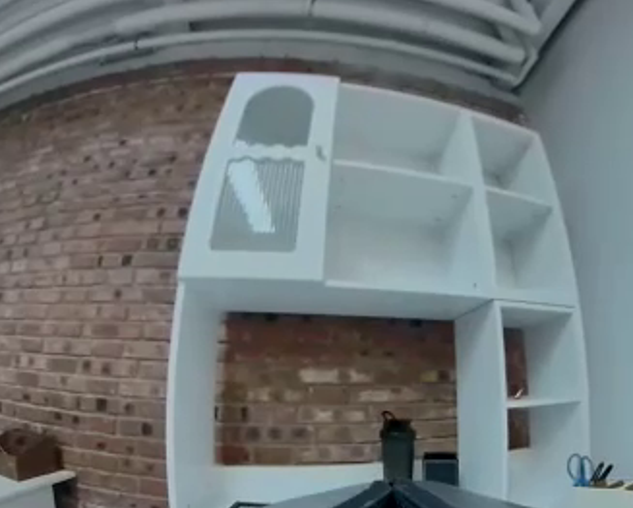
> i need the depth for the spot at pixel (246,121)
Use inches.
The depth is 30 inches.
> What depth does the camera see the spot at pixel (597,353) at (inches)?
The camera is 28 inches from the spot at pixel (597,353).
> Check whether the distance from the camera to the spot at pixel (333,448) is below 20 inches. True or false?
false
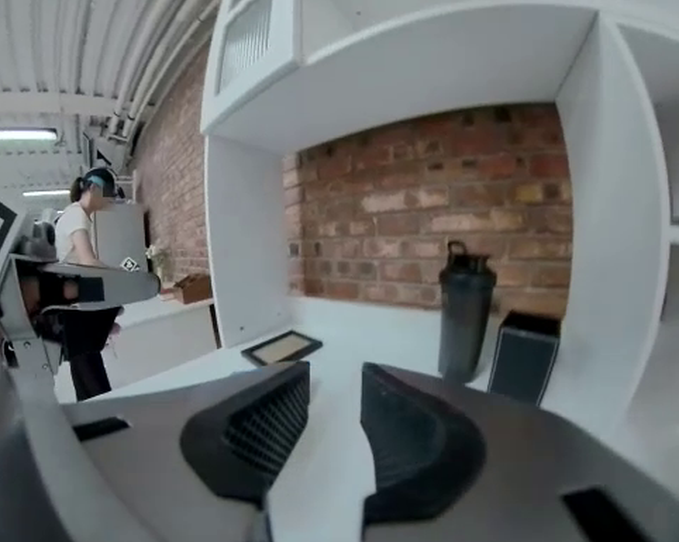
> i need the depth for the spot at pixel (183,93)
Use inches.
The depth is 41 inches.
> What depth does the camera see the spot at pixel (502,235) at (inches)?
The camera is 15 inches from the spot at pixel (502,235).
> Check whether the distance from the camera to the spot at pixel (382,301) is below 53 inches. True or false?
true
